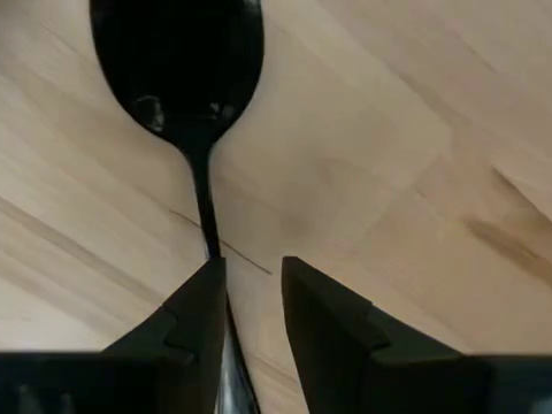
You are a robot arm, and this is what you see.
how far from the spoon @ (179, 63) are the gripper tips right now Around 0.060 m
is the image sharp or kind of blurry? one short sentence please it's a bit soft and blurry.
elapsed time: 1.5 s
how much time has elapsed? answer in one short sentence the elapsed time is 1.5 s.
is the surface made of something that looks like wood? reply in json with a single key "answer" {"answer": "yes"}
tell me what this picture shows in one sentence a dark, shiny spoon lies on a light wooden surface, with the two black fingers of a gripper reaching in from the bottom.
